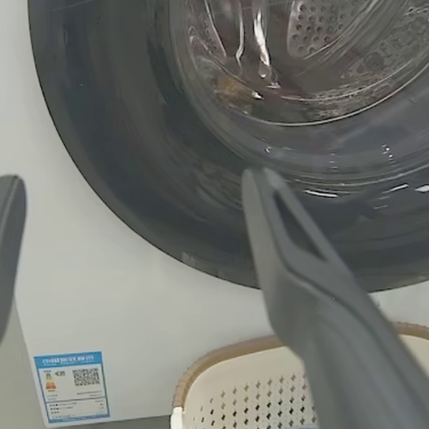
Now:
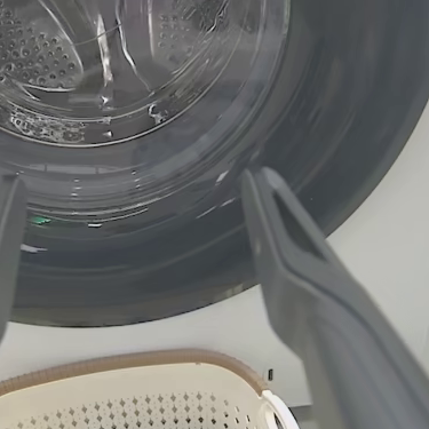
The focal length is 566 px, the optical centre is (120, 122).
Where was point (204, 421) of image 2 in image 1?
hidden
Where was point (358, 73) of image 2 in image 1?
out of view
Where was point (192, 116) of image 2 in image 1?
out of view
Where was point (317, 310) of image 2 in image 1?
on the gripper
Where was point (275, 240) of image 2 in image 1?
on the gripper
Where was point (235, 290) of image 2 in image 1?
out of view
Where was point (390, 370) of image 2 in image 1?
on the gripper
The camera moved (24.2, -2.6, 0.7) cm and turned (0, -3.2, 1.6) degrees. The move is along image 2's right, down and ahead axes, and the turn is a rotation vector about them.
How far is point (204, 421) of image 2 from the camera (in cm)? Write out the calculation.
Match in image 1: hidden, so can't triangulate
Depth by eye ≈ 55.9 cm
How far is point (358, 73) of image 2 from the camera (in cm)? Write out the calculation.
Match in image 1: out of view, so can't triangulate
Depth by eye ≈ 38.6 cm
